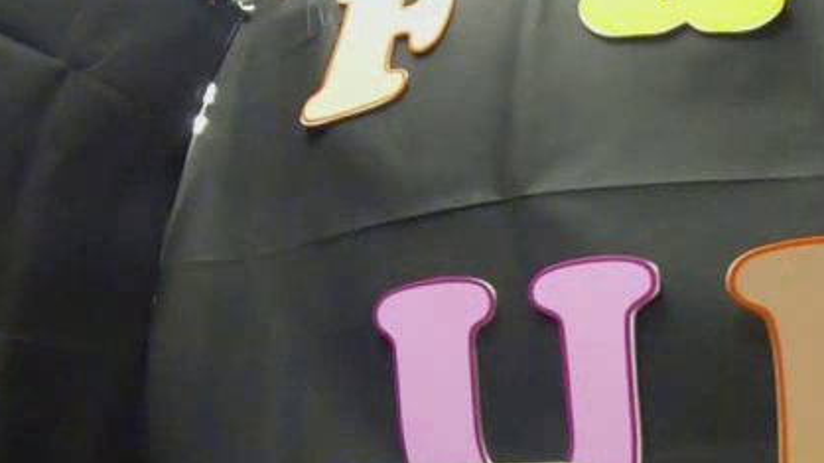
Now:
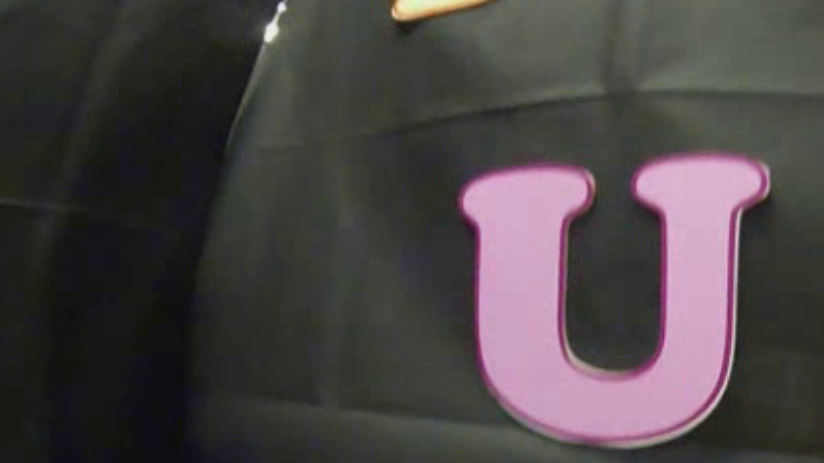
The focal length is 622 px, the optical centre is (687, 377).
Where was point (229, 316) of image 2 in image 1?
[179, 428]
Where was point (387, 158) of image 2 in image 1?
[305, 272]
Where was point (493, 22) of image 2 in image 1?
[393, 126]
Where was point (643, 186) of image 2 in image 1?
[540, 293]
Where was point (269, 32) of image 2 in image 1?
[193, 137]
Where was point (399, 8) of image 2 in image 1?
[307, 114]
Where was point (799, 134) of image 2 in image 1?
[690, 222]
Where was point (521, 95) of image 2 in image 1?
[421, 204]
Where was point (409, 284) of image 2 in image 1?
[336, 397]
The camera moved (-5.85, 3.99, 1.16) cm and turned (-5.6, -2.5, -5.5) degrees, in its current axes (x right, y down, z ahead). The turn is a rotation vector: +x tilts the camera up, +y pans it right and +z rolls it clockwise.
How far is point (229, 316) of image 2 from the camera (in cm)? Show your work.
Match in image 1: (179, 428)
Lens distortion: too large to triangulate
Estimated depth ≈ 64.8 cm
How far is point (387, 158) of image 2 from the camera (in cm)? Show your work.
Match in image 1: (305, 272)
Lens distortion: too large to triangulate
Estimated depth ≈ 59.8 cm
